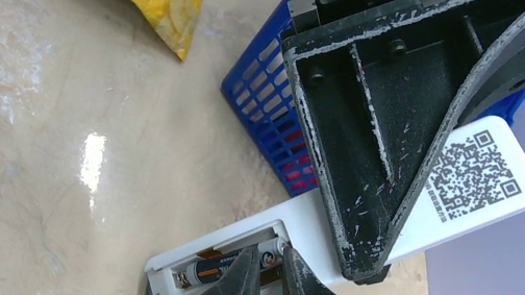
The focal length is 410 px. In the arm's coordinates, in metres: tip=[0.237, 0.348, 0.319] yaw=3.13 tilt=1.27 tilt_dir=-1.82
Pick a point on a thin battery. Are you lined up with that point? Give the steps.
Thin battery: at (205, 272)
Spot straight below the gripper: (263, 257)
Offset right in the picture ≈ -0.014 m
Offset up in the picture ≈ -0.004 m
Picture right, in the arm's axes = (cos(yaw), sin(yaw)) = (cos(3.13), sin(3.13)) = (-1.000, 0.012)
Picture up, in the arm's axes = (-sin(yaw), cos(yaw)) = (-0.012, -1.000)
Move = offset right · picture right + offset up · picture up = -0.014 · (-1.000, 0.012) + (-0.004) · (-0.012, -1.000) = (0.014, 0.004) m
Goal = tip + move = (0.237, 0.348) + (0.014, 0.004) = (0.251, 0.352) m
Length of the move = √(0.014² + 0.004²) = 0.015 m
Lined up (within 0.02 m)? 0.015 < 0.02, so yes
